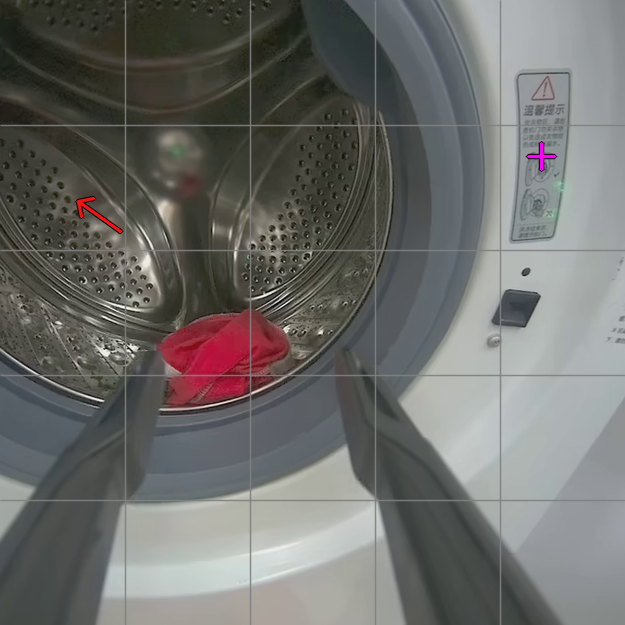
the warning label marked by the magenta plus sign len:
0.081m
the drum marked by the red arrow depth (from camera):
0.507m
